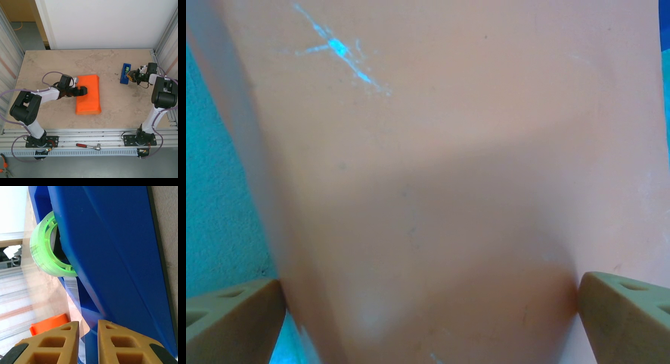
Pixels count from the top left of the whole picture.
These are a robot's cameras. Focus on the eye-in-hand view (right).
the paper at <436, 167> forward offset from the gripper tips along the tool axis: 0.9 cm
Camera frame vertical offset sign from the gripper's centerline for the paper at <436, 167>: Up
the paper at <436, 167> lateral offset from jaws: 0.2 cm right
